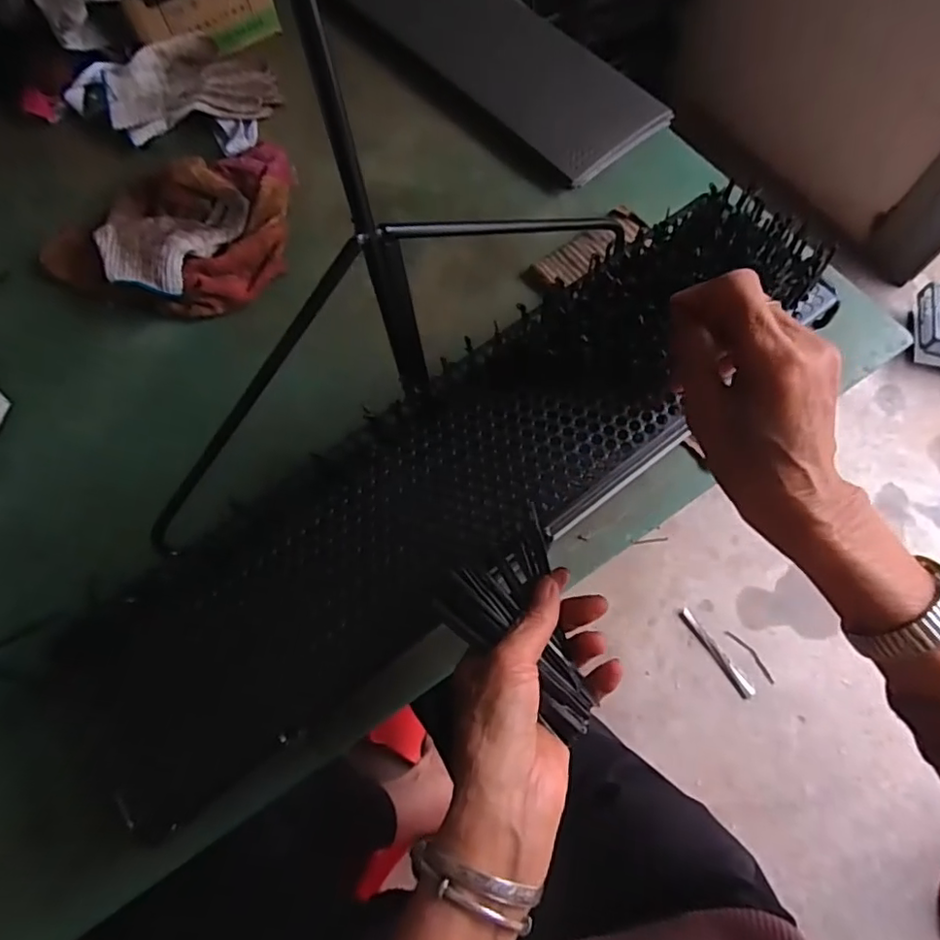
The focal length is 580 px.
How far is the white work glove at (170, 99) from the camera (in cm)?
64.7
